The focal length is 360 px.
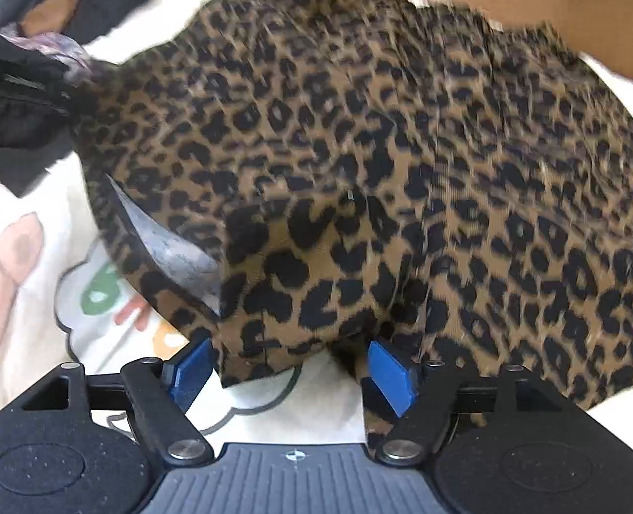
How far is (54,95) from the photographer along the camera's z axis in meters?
0.28

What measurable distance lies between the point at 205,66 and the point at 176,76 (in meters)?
0.03

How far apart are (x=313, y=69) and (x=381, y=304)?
20.4cm

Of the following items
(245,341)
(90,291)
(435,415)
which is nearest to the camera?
(435,415)

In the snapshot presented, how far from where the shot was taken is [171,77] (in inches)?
12.36

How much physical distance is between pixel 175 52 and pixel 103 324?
29.1cm

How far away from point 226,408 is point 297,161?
0.17 metres

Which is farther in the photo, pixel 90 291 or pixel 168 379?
pixel 90 291

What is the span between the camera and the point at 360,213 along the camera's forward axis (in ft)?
0.66

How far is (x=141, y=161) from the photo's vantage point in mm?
270

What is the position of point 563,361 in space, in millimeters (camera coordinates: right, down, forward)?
(153, 64, 181)

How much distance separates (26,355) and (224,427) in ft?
0.61

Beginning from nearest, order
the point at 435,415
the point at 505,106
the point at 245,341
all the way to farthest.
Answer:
1. the point at 435,415
2. the point at 245,341
3. the point at 505,106

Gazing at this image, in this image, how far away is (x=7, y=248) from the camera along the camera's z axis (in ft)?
0.82

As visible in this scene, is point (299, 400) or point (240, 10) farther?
point (240, 10)

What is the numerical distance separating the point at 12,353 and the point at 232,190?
0.24m

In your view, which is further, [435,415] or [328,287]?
[328,287]

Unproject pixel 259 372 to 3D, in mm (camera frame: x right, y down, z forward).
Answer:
(-28, 58, 175)

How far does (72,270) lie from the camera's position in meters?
0.24

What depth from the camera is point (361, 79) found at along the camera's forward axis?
0.960 ft

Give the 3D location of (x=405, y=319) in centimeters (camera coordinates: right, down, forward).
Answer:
(4.9, 3.4, 19.4)

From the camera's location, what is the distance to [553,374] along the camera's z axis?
17.8cm

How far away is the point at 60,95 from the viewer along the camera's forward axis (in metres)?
0.28
